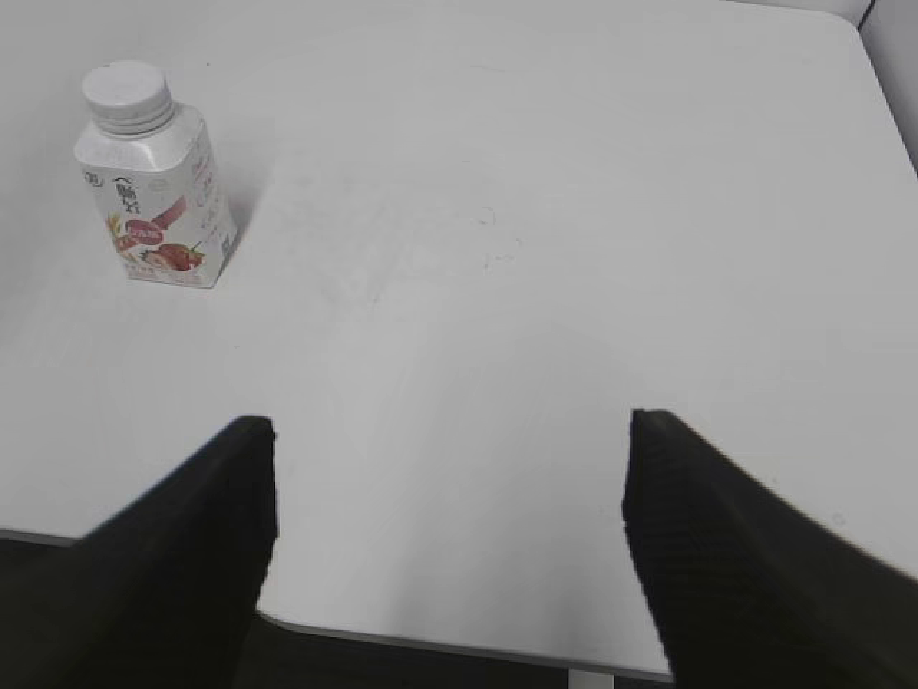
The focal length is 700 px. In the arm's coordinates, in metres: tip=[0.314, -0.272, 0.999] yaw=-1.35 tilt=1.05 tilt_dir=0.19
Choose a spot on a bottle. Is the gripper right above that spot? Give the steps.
Bottle: at (155, 194)
Spot straight below the gripper: below the picture
Offset right in the picture ≈ -0.144 m
Offset up in the picture ≈ 0.225 m
Picture right, in the arm's axes = (cos(yaw), sin(yaw)) = (cos(-1.35), sin(-1.35)) = (0.219, -0.976)
Picture up, in the arm's axes = (-sin(yaw), cos(yaw)) = (0.976, 0.219)
Move = offset right × picture right + offset up × picture up = -0.144 × (0.219, -0.976) + 0.225 × (0.976, 0.219) = (0.188, 0.190) m
Target = tip + move = (0.314, -0.272) + (0.188, 0.190) = (0.502, -0.082) m
Distance to move = √(0.188² + 0.190²) = 0.267 m
Lined up (within 0.02 m)? 0.267 ≥ 0.02, so no
